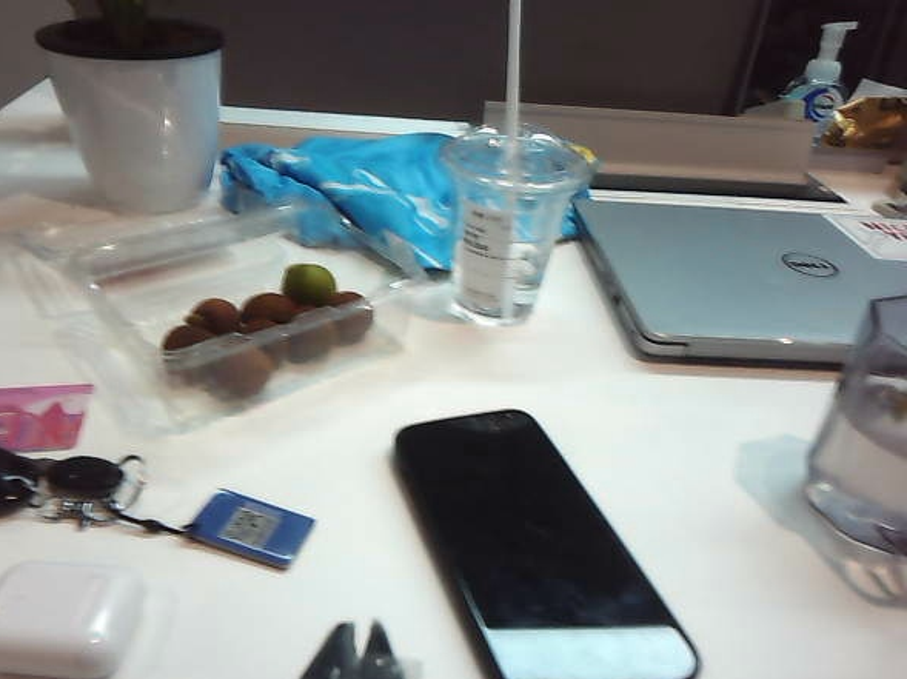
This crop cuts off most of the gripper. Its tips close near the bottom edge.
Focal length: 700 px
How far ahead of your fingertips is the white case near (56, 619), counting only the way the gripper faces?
Along the gripper's pointing direction, the white case near (56, 619) lies ahead of the fingertips by 10.8 centimeters.
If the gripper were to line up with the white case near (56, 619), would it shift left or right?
The white case near (56, 619) lies to the gripper's left.
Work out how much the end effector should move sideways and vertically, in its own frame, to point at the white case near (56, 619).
To center the white case near (56, 619) on the tool axis, the gripper moves 12.2 centimeters to the left and 11.7 centimeters down.
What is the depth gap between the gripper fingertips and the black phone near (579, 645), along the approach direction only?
Projected onto the approach axis, the distance from the fingertips to the black phone near (579, 645) comes to 12.0 centimeters.
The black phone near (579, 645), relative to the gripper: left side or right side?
Relative to the gripper, the black phone near (579, 645) is on the right.
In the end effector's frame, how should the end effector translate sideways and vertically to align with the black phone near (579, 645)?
The in-plane displacement from the gripper axis to the black phone near (579, 645) amounts to 6.6 centimeters to the right and 14.3 centimeters down.
